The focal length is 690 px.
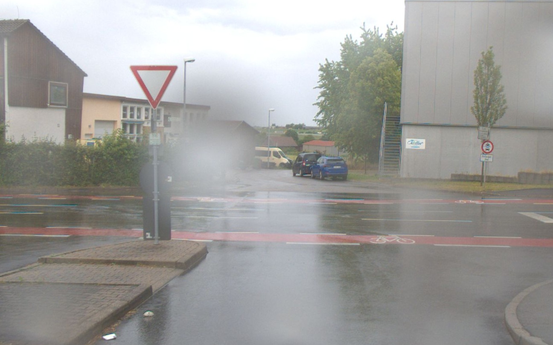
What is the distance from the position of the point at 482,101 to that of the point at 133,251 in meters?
26.5

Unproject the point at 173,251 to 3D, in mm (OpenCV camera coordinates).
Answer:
(-1739, 1265, 11706)

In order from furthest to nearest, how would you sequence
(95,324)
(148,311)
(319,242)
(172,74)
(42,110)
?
1. (42,110)
2. (319,242)
3. (172,74)
4. (148,311)
5. (95,324)

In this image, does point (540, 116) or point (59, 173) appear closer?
point (59, 173)

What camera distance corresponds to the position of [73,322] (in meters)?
6.36

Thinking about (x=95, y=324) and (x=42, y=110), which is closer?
(x=95, y=324)

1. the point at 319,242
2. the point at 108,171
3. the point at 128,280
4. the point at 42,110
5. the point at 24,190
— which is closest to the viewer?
the point at 128,280

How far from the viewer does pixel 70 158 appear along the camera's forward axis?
3079 cm

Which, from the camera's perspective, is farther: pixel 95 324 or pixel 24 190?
pixel 24 190

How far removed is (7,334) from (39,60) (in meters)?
37.4

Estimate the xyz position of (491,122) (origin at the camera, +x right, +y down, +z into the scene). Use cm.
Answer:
(1086, -241, 3453)

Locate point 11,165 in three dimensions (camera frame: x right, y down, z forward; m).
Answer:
(-11.43, -0.27, 30.06)

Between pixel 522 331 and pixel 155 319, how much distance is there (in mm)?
3625

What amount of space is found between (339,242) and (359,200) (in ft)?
39.3

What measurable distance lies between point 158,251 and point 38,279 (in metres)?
2.66

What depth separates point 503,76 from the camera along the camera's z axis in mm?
42122

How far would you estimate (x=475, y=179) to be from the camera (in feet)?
123

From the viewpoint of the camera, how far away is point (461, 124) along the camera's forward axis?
4278 cm

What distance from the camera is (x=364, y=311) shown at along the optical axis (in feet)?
24.6

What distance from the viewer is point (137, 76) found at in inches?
471

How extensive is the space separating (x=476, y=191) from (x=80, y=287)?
82.0 feet

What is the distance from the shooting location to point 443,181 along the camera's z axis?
36890 mm

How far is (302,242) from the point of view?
14.3 m
